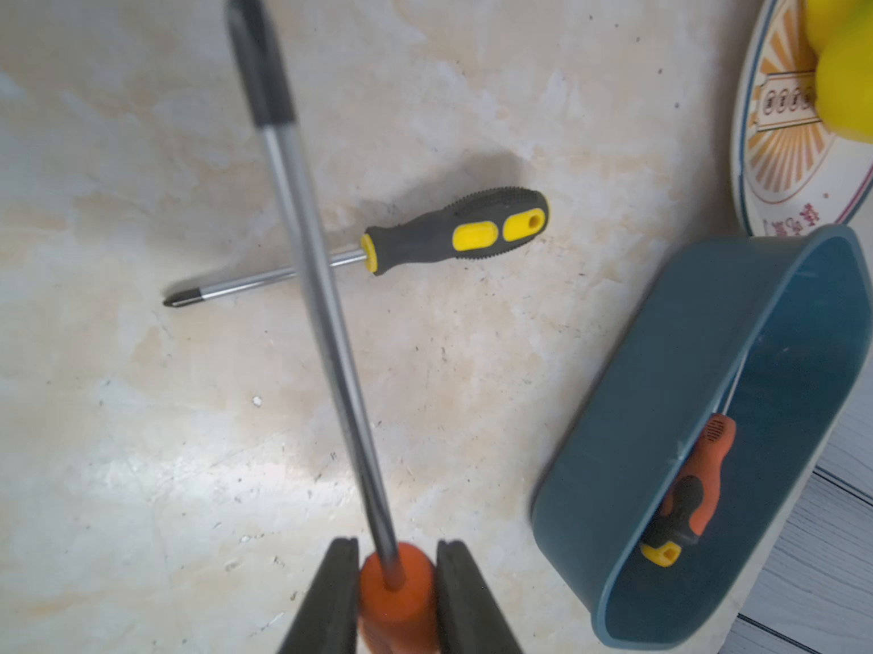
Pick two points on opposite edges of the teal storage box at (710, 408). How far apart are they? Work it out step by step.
Actual size ≈ 20.8 cm
Opposite edges: (591, 614), (813, 231)
Size in the image = √((813 - 591)² + (614 - 231)²) = 443 px
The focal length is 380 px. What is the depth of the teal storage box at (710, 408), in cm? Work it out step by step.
Distance = focal length · actual size / size in the image = 380 · 20.8 / 443 = 17.8 cm
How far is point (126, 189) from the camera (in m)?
0.12
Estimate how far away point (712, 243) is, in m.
0.22
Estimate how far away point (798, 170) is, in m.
0.26
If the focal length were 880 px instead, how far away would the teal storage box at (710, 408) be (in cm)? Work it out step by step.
Distance = focal length · actual size / size in the image = 880 · 20.8 / 443 = 41.3 cm
